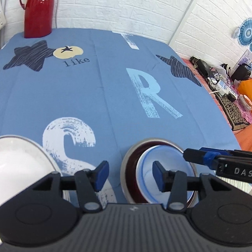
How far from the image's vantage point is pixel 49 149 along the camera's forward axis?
0.762 feet

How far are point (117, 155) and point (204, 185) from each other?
8.10 inches

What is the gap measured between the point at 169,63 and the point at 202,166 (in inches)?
18.04

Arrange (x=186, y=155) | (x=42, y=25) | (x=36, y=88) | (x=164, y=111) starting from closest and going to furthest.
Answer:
(x=186, y=155) → (x=36, y=88) → (x=164, y=111) → (x=42, y=25)

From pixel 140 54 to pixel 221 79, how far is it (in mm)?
707

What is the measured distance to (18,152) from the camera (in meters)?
0.179

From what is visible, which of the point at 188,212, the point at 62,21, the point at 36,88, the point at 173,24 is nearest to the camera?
the point at 188,212

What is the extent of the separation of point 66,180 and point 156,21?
853 mm

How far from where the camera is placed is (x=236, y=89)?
1002 millimetres

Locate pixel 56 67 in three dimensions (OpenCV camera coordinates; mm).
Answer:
(-201, -168, 360)

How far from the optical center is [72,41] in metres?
0.474

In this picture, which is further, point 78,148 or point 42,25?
point 42,25

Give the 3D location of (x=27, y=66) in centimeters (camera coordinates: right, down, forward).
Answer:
(-29.8, -17.7, 33.2)

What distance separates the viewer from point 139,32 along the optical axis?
0.691m

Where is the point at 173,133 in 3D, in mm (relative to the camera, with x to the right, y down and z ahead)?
(117, 18, 342)

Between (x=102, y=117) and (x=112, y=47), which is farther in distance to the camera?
(x=112, y=47)

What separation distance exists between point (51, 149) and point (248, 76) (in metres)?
1.699

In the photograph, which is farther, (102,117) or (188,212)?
(102,117)

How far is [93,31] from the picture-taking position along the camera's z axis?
58.2cm

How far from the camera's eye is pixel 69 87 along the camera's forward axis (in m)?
0.329

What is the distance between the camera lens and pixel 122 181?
7.78 inches

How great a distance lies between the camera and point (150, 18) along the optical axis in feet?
2.038

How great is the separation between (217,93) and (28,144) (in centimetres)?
99.5
